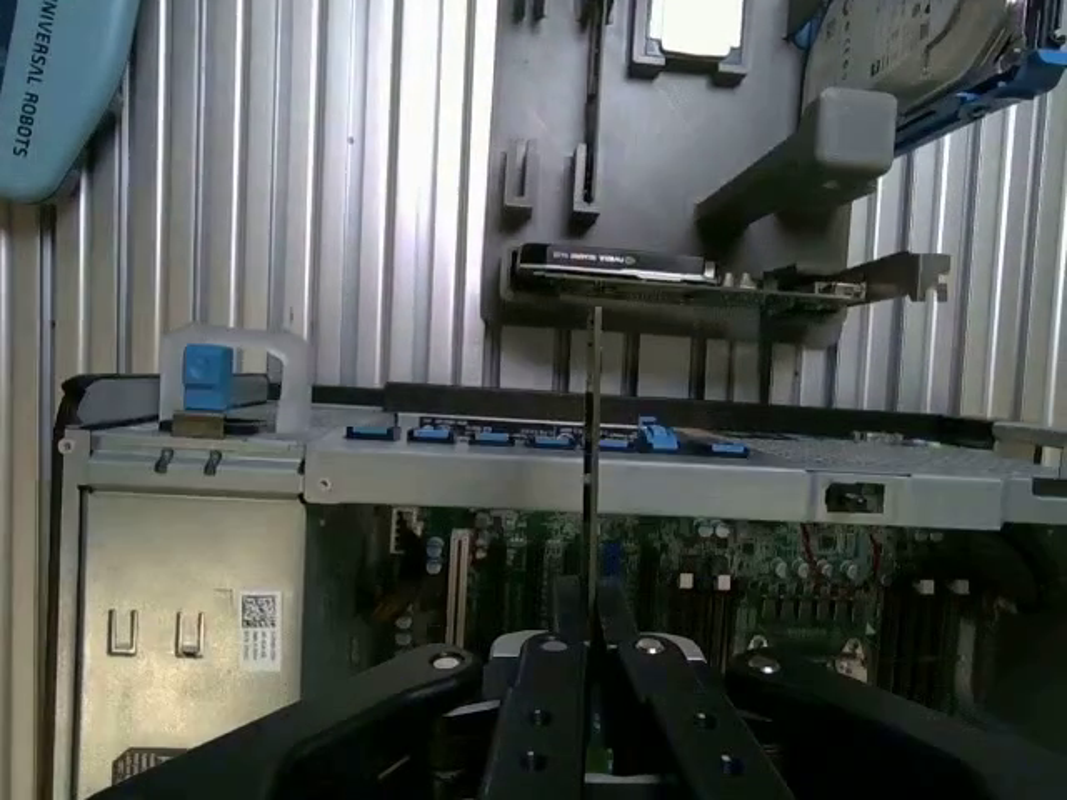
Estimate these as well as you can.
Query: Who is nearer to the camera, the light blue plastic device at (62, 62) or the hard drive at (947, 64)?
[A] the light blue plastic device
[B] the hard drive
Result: B
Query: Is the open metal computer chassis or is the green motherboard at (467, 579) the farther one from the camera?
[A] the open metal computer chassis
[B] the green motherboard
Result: B
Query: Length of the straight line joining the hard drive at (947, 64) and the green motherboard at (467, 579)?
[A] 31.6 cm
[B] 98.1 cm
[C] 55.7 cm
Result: A
